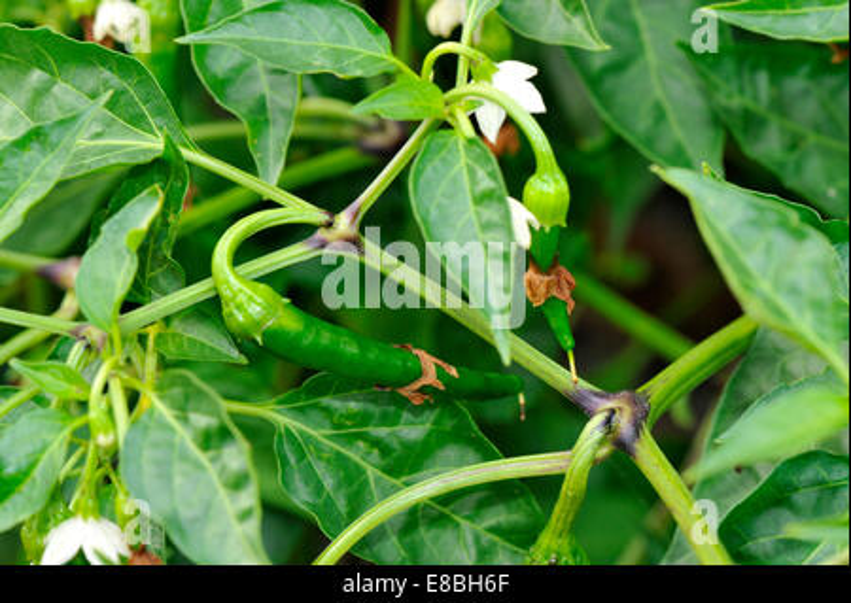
Would the pointed green leaf at (394, 458) go between two walls 0.02 metres apart?
A) Yes B) No
=> B)
How long is the green chili pepper at (322, 335) at its longest point?
A) 0.032 metres B) 0.015 metres C) 0.066 metres
=> C)
What's the span of the curved stem at (439, 490) along its longest direction?
A) 0.030 metres B) 0.055 metres
=> B)
From where this photo was taken, how far away is the pointed green leaf at (394, 458)?
A) 0.695 metres B) 0.338 metres
=> B)
how long the white flower at (86, 539) is?
=> 0.015 metres
